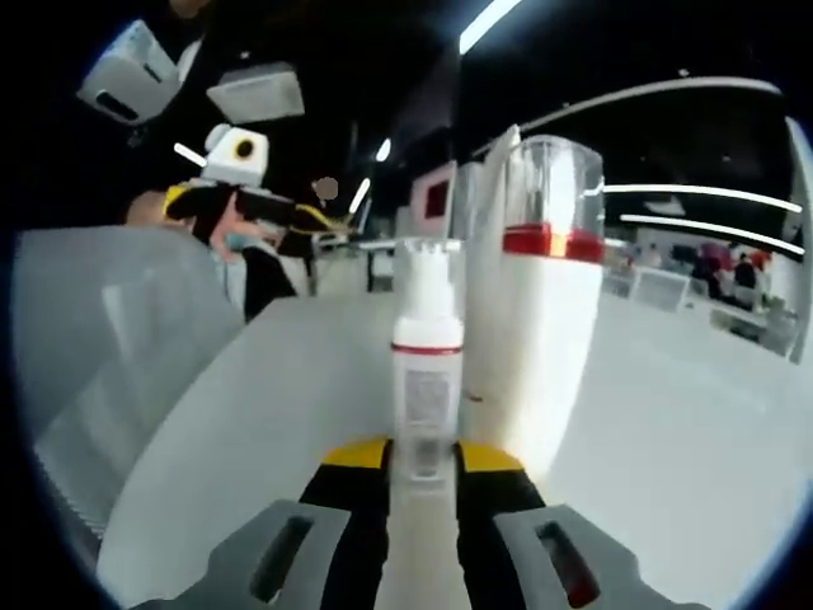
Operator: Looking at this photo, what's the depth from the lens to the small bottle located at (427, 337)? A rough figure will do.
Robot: 9 centimeters
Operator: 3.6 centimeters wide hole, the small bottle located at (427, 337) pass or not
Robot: Yes
